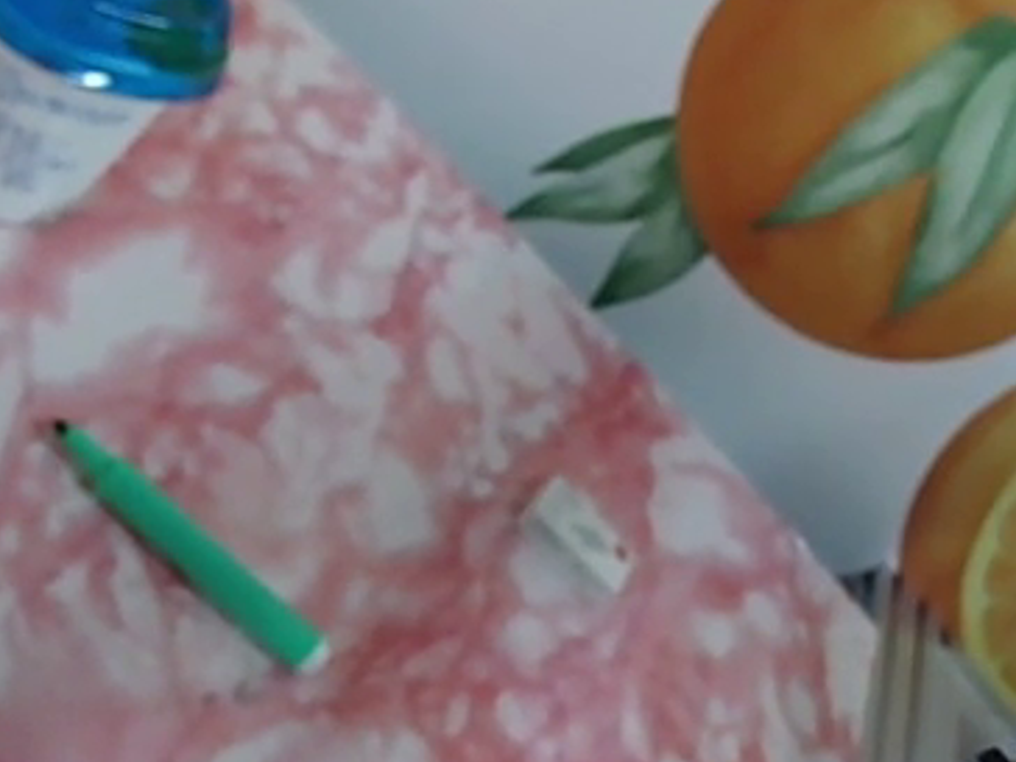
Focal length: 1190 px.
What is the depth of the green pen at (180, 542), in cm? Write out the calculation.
Real size ≈ 12.1 cm
Endpoints: (54, 430), (319, 666)
Size in the image = √((319 − 54)² + (666 − 430)²) = 355 px
Distance = focal length × real size ÷ size in the image = 1190 × 12.1 ÷ 355 = 40.6 cm
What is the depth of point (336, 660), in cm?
41.7
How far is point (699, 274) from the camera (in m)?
0.709
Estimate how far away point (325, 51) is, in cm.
62.0
